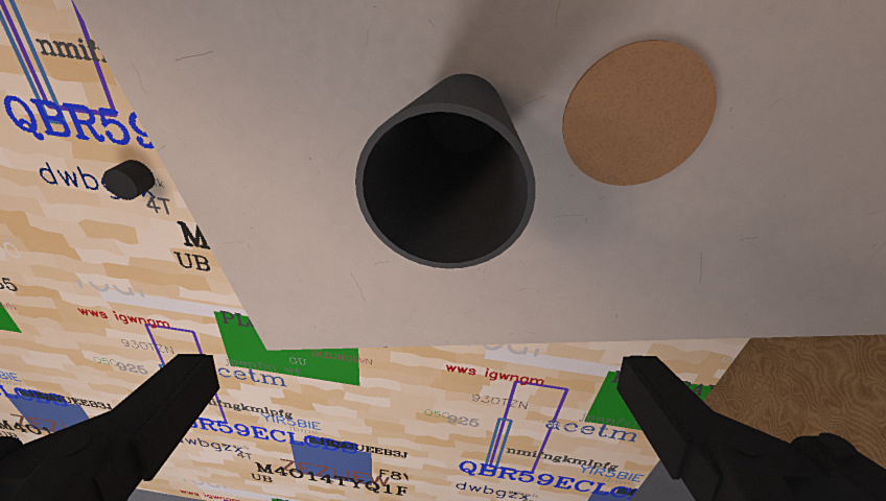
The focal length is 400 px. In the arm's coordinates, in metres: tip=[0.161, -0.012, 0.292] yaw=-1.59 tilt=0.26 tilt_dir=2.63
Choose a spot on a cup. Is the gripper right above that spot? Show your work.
Cup: pixel (447, 176)
Going straight down, the gripper lands at: (470, 121)
Gap right in the image ≈ -0.011 m
Gap up in the image ≈ -0.022 m
Image right, in the arm's axes = (cos(yaw), sin(yaw)) = (cos(-1.59), sin(-1.59)) = (-0.019, -1.000)
Image up, in the arm's axes = (-sin(yaw), cos(yaw)) = (1.000, -0.019)
Move = gap right · image right + gap up · image up = -0.011 · (-0.019, -1.000) + (-0.022) · (1.000, -0.019) = (-0.022, 0.011) m
Target = tip + move = (0.161, -0.012) + (-0.022, 0.011) = (0.139, -0.001) m
Distance to move = √((-0.022)² + 0.011²) = 0.025 m
Lined up (within 0.02 m)? 0.025 ≥ 0.02, so no
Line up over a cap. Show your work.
Cap: pixel (129, 180)
Going straight down, the gripper lands at: (470, 121)
Gap right in the image ≈ -0.241 m
Gap up in the image ≈ -0.051 m
Image right, in the arm's axes = (cos(yaw), sin(yaw)) = (cos(-1.59), sin(-1.59)) = (-0.019, -1.000)
Image up, in the arm's axes = (-sin(yaw), cos(yaw)) = (1.000, -0.019)
Move = gap right · image right + gap up · image up = -0.241 · (-0.019, -1.000) + (-0.051) · (1.000, -0.019) = (-0.046, 0.242) m
Target = tip + move = (0.161, -0.012) + (-0.046, 0.242) = (0.115, 0.230) m
Distance to move = √((-0.046)² + 0.242²) = 0.246 m
Lined up already (within 0.02 m)? 0.246 ≥ 0.02, so no
